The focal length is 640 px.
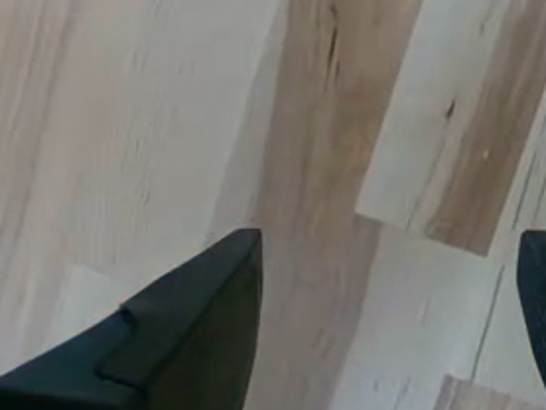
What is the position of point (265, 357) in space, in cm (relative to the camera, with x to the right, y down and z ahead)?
(-0.2, 5.1, 22.0)

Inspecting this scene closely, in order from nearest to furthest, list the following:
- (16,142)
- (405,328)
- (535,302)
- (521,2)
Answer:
1. (535,302)
2. (521,2)
3. (405,328)
4. (16,142)

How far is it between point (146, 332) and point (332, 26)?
0.487 feet

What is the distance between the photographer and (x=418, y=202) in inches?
7.86

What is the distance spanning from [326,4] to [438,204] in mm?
72

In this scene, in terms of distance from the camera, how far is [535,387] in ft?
0.66

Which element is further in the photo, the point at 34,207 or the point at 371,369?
the point at 34,207

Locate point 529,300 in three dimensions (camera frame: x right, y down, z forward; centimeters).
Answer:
(4.2, 1.6, 10.1)

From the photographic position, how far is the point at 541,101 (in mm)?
186

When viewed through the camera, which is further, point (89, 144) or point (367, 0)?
point (89, 144)

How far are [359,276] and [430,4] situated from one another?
0.293ft

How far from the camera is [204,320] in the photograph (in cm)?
7.4

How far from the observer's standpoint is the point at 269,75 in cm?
20.6

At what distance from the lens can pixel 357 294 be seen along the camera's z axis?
0.21m

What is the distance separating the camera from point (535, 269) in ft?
0.32

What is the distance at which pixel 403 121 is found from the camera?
0.20 meters

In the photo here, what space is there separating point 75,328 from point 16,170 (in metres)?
0.06

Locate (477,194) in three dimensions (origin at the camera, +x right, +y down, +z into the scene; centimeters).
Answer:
(6.4, -0.3, 19.5)

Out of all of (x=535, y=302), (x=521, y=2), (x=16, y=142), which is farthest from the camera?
(x=16, y=142)

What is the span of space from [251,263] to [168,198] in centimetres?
12.8

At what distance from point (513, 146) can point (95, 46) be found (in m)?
0.14

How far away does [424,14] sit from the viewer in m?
0.19

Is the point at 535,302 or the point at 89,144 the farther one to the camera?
the point at 89,144
